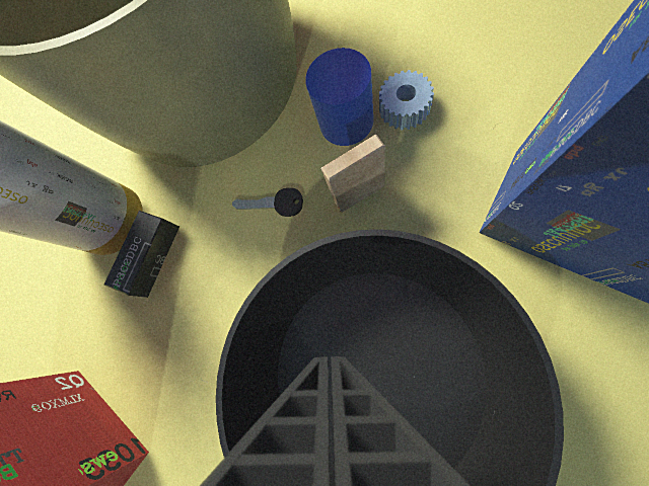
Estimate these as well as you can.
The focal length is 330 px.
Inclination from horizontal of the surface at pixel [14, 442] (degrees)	90 degrees
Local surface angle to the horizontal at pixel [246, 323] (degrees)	87 degrees
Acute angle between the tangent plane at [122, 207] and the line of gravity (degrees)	1 degree
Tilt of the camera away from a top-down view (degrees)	17 degrees
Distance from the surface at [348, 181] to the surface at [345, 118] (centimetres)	4 cm
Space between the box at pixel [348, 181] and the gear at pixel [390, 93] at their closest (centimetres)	4 cm
